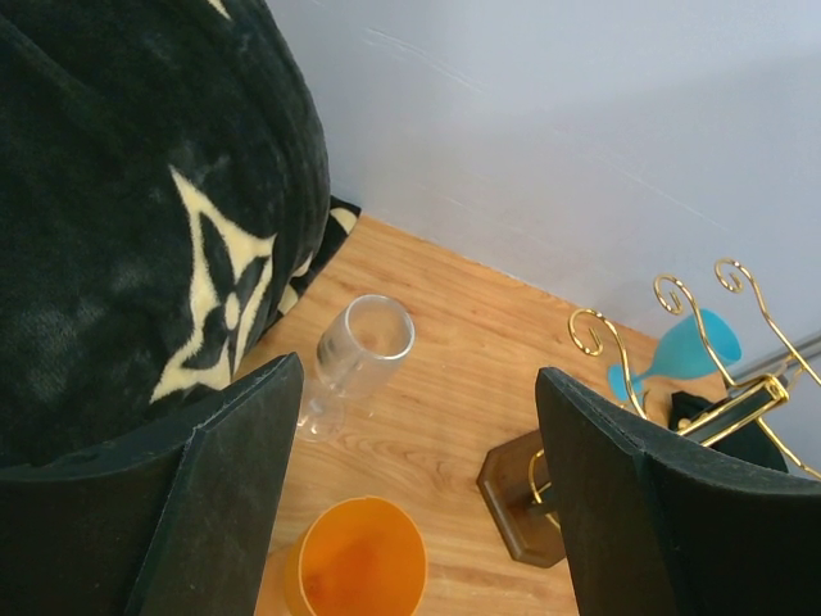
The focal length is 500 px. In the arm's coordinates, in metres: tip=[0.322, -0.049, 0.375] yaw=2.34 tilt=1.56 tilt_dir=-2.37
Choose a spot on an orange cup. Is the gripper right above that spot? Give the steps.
Orange cup: at (357, 564)
Spot straight below the gripper: (211, 584)
Error right in the image ≈ 0.090 m
Error up in the image ≈ 0.011 m
Image right, in the arm's axes = (cos(yaw), sin(yaw)) = (cos(2.34), sin(2.34)) = (-0.696, 0.718)
Image up, in the arm's axes = (-sin(yaw), cos(yaw)) = (-0.718, -0.696)
Move = error right × image right + error up × image up = 0.090 × (-0.696, 0.718) + 0.011 × (-0.718, -0.696) = (-0.071, 0.057) m
New position = tip + move = (0.322, -0.049) + (-0.071, 0.057) = (0.251, 0.008) m
Distance to move = √((-0.071)² + 0.057²) = 0.091 m
Lined up (within 0.02 m)? 0.091 ≥ 0.02, so no
